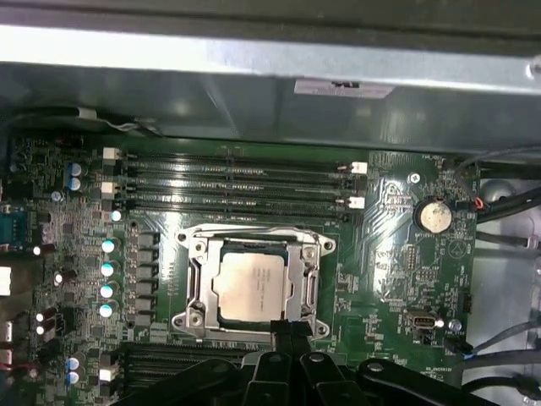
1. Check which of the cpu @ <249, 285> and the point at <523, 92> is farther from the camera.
the cpu @ <249, 285>
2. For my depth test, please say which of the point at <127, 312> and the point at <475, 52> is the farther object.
the point at <127, 312>
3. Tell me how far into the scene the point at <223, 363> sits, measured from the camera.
0.108 metres
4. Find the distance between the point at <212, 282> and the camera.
0.214 metres
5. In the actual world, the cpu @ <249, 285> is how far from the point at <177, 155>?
0.095 metres
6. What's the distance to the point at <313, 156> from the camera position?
0.215 metres
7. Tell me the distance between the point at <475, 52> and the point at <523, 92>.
0.013 metres
